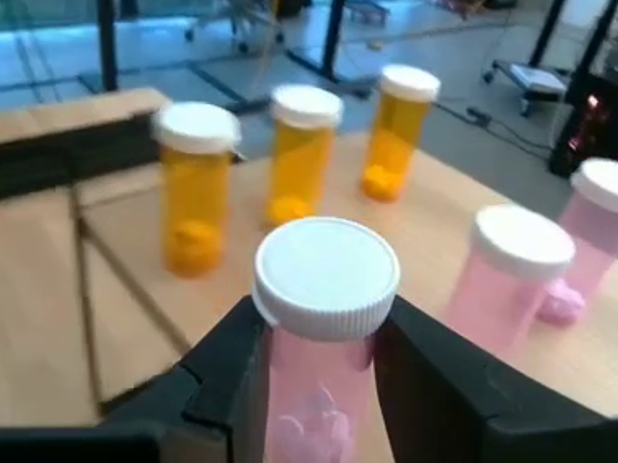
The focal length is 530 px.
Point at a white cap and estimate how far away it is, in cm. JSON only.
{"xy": [326, 273], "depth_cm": 8.9}
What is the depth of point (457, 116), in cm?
293.7
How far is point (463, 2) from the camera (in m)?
4.90
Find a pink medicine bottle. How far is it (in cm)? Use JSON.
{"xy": [617, 199], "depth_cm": 17.6}
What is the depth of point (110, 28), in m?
2.31
